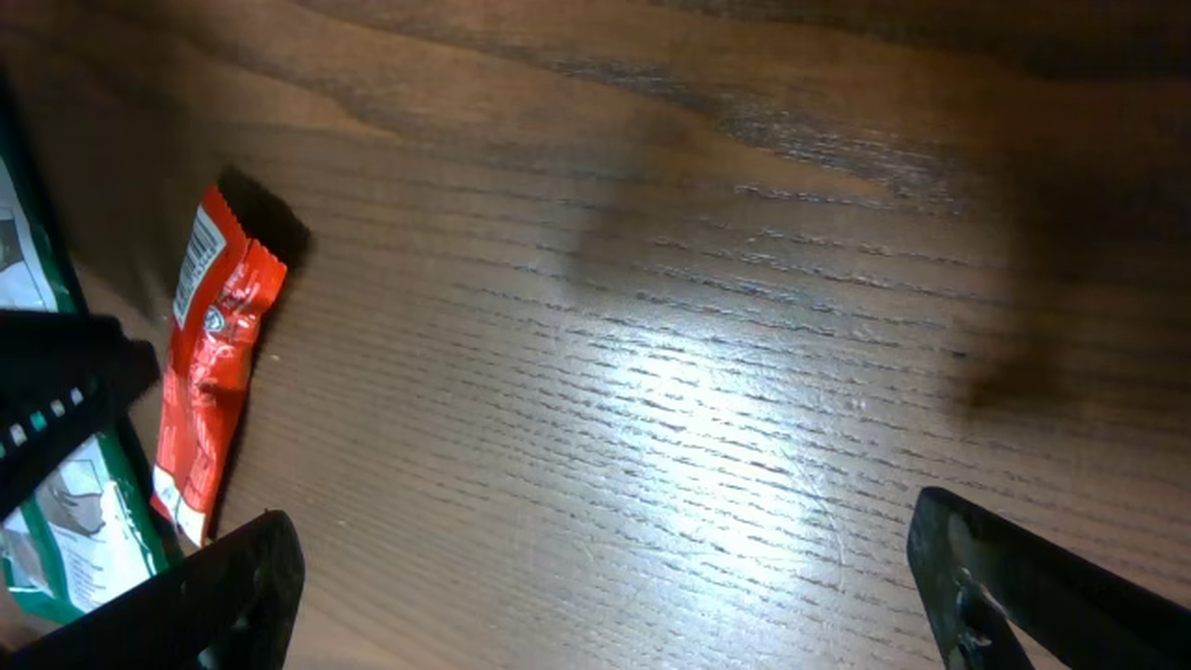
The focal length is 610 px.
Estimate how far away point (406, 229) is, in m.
0.144
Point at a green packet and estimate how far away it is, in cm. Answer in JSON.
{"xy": [84, 549], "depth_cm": 25.2}
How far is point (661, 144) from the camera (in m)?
0.113
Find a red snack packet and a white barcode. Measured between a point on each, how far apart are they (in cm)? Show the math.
Red snack packet: pixel (233, 276), depth ≈ 15.8 cm
White barcode: pixel (209, 242), depth ≈ 16.2 cm
Gap across the image ≈ 1.3 cm
Depth gap = 16.2 − 15.8 = 0.4 cm
Straight-line distance = √(gap across the image² + depth gap²) = √(1.3² + 0.4²) = 1.4 cm
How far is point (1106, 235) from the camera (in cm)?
9.0
